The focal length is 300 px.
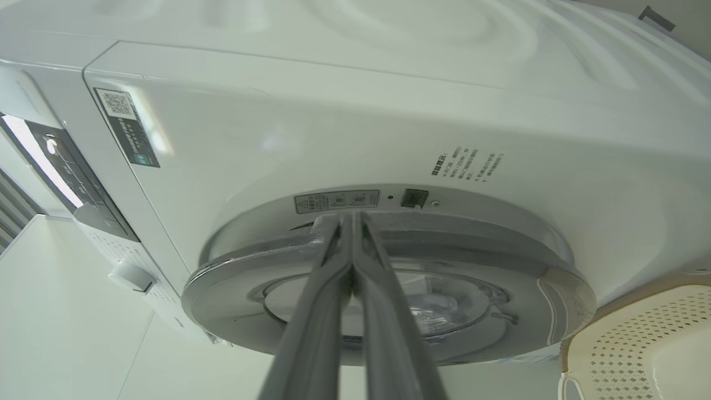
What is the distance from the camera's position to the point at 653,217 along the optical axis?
239 mm

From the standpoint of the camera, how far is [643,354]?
0.38 metres

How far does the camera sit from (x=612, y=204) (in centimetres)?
22.8

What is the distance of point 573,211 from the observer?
9.17 inches

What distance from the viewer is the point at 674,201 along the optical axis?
0.741 ft

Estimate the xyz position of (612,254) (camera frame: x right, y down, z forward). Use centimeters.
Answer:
(23.8, 5.1, 27.6)

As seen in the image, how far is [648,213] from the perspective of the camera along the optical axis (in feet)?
0.78

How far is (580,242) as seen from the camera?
261 mm

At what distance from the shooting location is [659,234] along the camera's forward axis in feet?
0.83

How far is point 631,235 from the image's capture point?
256mm
